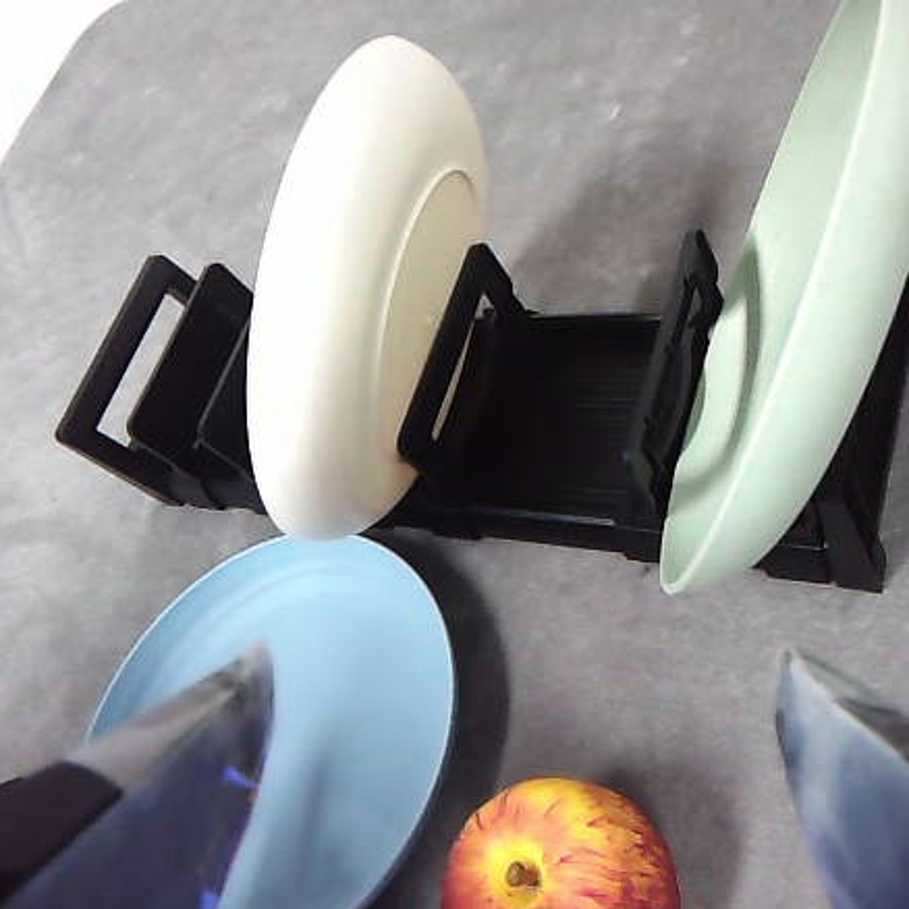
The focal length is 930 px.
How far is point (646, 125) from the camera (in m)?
0.51
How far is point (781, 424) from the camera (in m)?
0.22
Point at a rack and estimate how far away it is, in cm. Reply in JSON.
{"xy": [563, 424], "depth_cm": 43.4}
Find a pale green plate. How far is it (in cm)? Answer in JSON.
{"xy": [822, 268], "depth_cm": 20.5}
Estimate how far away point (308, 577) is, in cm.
45.0
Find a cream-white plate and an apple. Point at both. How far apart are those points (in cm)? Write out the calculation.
Cream-white plate: pixel (366, 283), depth ≈ 30.5 cm
Apple: pixel (563, 872), depth ≈ 27.9 cm
Offset across the image ≈ 19.2 cm
Depth offset = 30.5 − 27.9 = 2.6 cm
Straight-line distance = √(offset across the image² + depth offset²) = √(19.2² + 2.6²) = 19.4 cm
